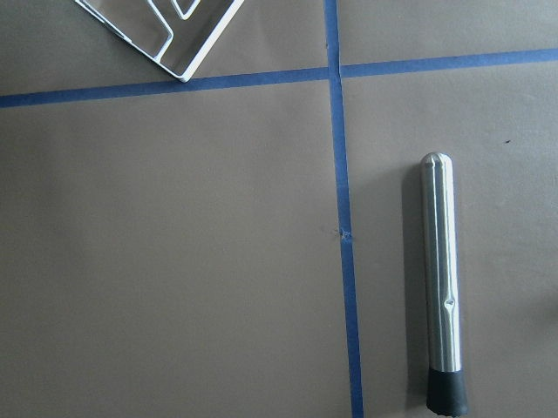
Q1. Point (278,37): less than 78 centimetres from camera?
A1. yes

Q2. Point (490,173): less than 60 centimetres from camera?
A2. yes

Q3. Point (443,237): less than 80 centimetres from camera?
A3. yes

